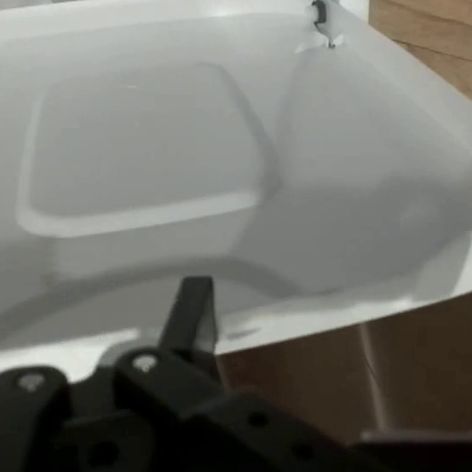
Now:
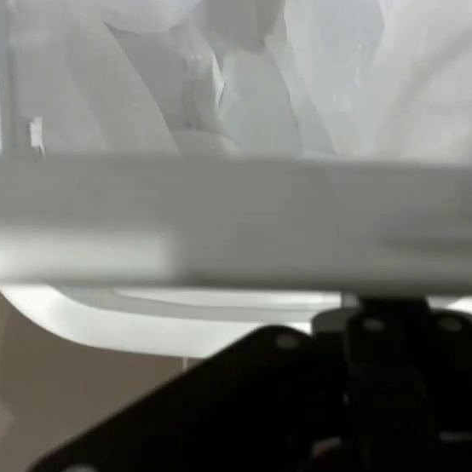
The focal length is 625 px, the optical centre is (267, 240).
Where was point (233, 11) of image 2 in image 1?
out of view
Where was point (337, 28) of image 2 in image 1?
out of view
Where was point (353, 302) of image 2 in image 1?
on the gripper
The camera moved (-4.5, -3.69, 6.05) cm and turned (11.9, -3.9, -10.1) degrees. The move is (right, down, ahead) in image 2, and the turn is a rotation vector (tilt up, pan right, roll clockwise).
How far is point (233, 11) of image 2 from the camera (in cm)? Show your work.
Same point in image 1: out of view, so can't triangulate
Estimated depth ≈ 56.8 cm
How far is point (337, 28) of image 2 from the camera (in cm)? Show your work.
Same point in image 1: out of view, so can't triangulate
Estimated depth ≈ 55.3 cm
